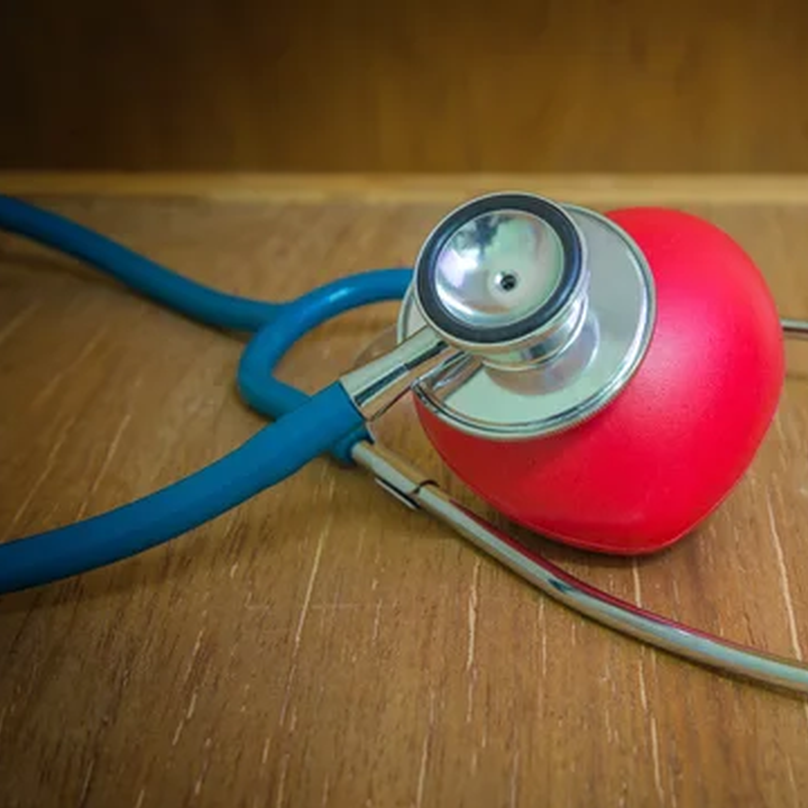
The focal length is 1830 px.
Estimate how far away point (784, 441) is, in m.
0.40
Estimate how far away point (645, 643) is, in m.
0.34
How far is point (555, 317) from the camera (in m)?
0.31
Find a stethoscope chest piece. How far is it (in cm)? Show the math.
Position in the image: (530, 313)
Edge pixels: (524, 194), (535, 436)
Size in pixels = √((535 − 524)² + (436 − 194)²) = 242 px
Physical size ≈ 4.2 cm
Depth = focal length × physical size ÷ size in pixels = 1830 × 4.2 ÷ 242 = 31.8 cm
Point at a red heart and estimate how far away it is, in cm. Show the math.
Position in the image: (656, 411)
Edge pixels: (544, 533), (759, 272)
Size in pixels = √((759 − 544)² + (533 − 272)²) = 338 px
Physical size ≈ 6.1 cm
Depth = focal length × physical size ÷ size in pixels = 1830 × 6.1 ÷ 338 = 33.0 cm
